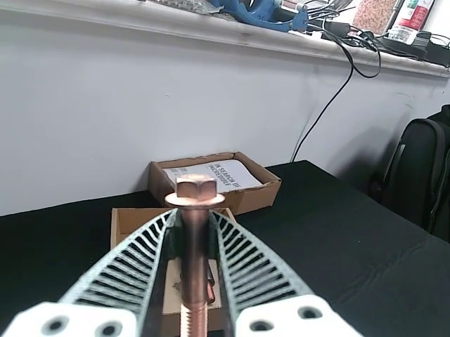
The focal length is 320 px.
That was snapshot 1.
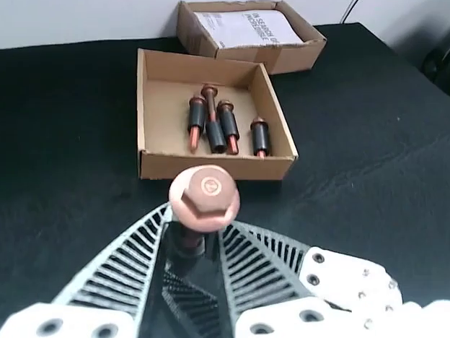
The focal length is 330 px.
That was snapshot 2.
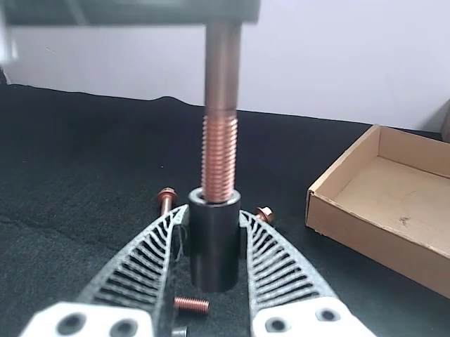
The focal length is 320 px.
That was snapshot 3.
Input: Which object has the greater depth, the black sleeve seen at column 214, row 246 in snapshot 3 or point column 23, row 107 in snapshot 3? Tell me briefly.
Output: Point column 23, row 107 in snapshot 3 is the farther one.
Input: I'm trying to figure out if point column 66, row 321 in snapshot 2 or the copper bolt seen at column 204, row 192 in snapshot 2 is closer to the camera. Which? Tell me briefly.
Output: Point column 66, row 321 in snapshot 2 is closest.
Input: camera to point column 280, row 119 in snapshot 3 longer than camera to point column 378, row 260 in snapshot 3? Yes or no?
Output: Yes.
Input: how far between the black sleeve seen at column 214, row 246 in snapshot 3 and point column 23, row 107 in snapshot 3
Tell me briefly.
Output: approx 60.2 centimetres
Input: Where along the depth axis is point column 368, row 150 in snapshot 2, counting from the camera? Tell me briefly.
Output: It's 44.0 centimetres away.
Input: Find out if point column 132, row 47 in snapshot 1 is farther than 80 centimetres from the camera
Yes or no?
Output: No.
